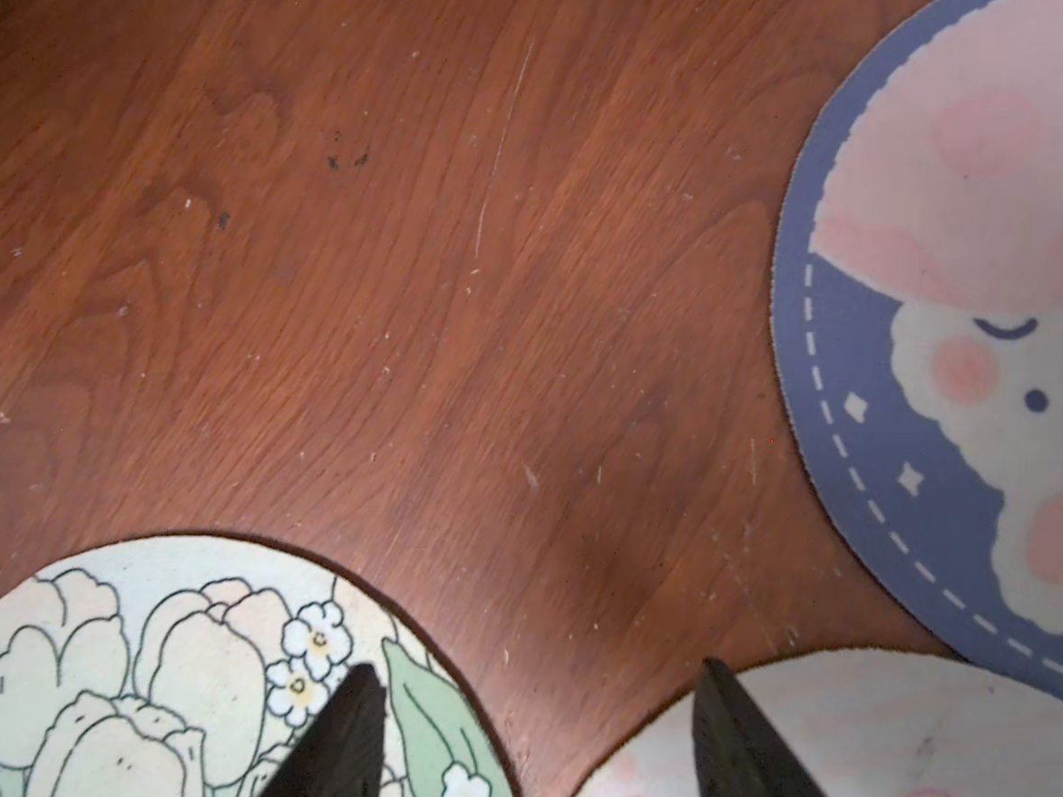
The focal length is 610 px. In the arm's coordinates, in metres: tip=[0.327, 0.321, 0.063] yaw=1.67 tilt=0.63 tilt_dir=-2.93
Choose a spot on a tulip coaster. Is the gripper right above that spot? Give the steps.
Tulip coaster: at (152, 742)
Where the gripper would land: (565, 618)
Error right in the image: about -0.100 m
Error up in the image: about -0.029 m
Image right, in the arm's axes = (cos(yaw), sin(yaw)) = (cos(1.67), sin(1.67)) = (-0.099, 0.995)
Image up, in the arm's axes = (-sin(yaw), cos(yaw)) = (-0.995, -0.099)
Move = error right * image right + error up * image up = -0.100 * (-0.099, 0.995) + (-0.029) * (-0.995, -0.099) = (0.039, -0.097) m
Goal = tip + move = (0.327, 0.321) + (0.039, -0.097) = (0.366, 0.224) m
Length of the move = sqrt(0.039^2 + (-0.097)^2) = 0.105 m
Lined up (within 0.02 m)? 0.105 >= 0.02, so no
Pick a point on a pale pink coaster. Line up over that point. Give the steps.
Pale pink coaster: at (926, 767)
Where the gripper would land: (565, 618)
Error right in the image: about 0.080 m
Error up in the image: about -0.027 m
Image right, in the arm's axes = (cos(yaw), sin(yaw)) = (cos(1.67), sin(1.67)) = (-0.099, 0.995)
Image up, in the arm's axes = (-sin(yaw), cos(yaw)) = (-0.995, -0.099)
Move = error right * image right + error up * image up = 0.080 * (-0.099, 0.995) + (-0.027) * (-0.995, -0.099) = (0.019, 0.082) m
Goal = tip + move = (0.327, 0.321) + (0.019, 0.082) = (0.346, 0.403) m
Length of the move = sqrt(0.019^2 + 0.082^2) = 0.084 m
Lined up already (within 0.02 m)? 0.084 >= 0.02, so no
